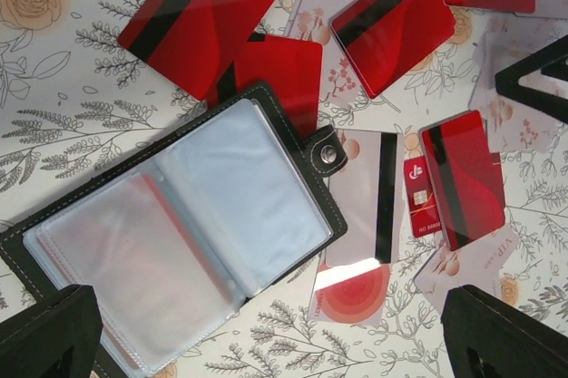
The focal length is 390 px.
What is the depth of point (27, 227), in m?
0.19
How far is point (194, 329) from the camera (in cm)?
20.2
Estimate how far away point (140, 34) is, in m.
0.20
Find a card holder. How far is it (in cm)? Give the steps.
Pixel: (185, 229)
Endpoints: (139, 153), (245, 302)
Span in the image = sqrt((245 - 139)**2 + (302 - 153)**2) = 183 px
True span ~ 10.0 cm
Distance = focal length * true span / span in the image = 390 * 10.0 / 183 = 21.3 cm
